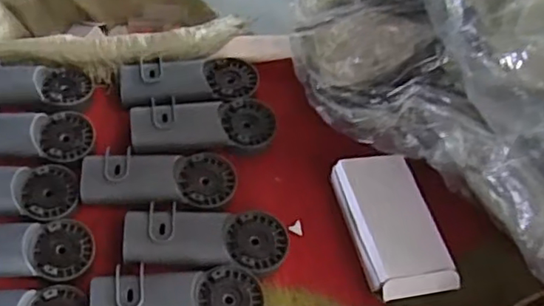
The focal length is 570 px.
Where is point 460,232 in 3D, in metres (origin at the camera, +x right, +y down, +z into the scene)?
(0.189, 0.083, 0.640)

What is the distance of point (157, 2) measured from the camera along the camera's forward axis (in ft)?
3.032

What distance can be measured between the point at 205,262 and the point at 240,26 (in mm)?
333

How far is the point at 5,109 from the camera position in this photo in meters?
0.606

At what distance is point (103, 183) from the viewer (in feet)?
1.879

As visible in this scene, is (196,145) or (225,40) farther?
(225,40)

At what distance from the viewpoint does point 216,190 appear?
0.604 metres

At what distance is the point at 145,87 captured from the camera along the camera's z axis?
64.7cm

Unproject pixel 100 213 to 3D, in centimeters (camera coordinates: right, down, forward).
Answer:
(-18.1, 6.4, 58.4)

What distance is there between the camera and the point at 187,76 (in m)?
0.659

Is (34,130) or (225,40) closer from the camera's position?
(34,130)

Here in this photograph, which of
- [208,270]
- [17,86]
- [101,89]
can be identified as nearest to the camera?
[208,270]

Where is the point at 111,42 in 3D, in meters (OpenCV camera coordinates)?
(-0.193, -0.134, 0.674)

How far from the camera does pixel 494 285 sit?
60.5cm

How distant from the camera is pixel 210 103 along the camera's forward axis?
64.8cm

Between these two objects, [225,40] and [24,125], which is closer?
[24,125]

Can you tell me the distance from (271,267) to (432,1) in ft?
0.900

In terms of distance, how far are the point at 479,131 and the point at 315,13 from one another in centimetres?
18.6

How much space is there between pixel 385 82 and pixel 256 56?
0.170 metres

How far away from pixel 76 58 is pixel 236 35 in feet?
0.653

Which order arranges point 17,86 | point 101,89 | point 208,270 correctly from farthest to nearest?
point 101,89
point 17,86
point 208,270

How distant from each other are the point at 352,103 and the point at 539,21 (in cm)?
22.2

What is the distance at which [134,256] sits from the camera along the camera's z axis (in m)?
0.540
